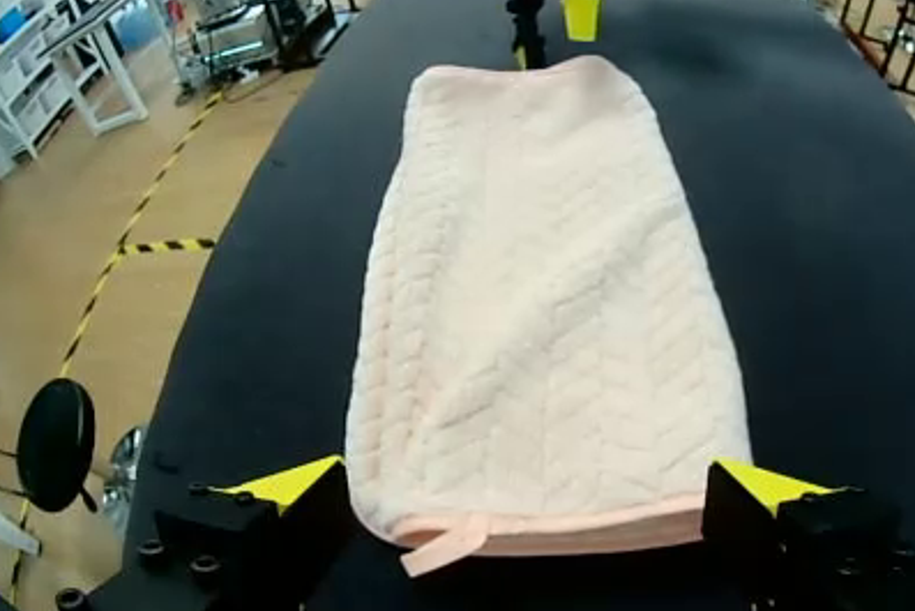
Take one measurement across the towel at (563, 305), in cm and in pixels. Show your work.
Physical span ≈ 19.8 cm
Edges: (359, 327), (712, 289)
Span in the image = sqrt((712 - 359)^2 + (327 - 289)^2) = 355 px
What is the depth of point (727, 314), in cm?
27.3
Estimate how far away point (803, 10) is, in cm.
55.3
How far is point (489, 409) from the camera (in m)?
0.226
